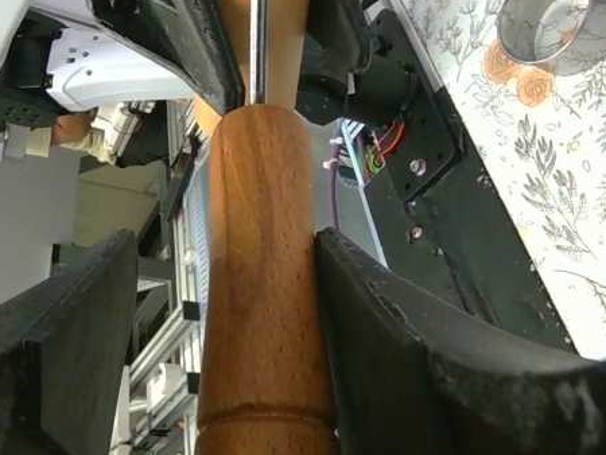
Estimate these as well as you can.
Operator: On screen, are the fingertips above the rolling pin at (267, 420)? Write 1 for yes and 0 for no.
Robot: 1
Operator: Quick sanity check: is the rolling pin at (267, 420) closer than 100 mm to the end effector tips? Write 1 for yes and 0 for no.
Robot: 1
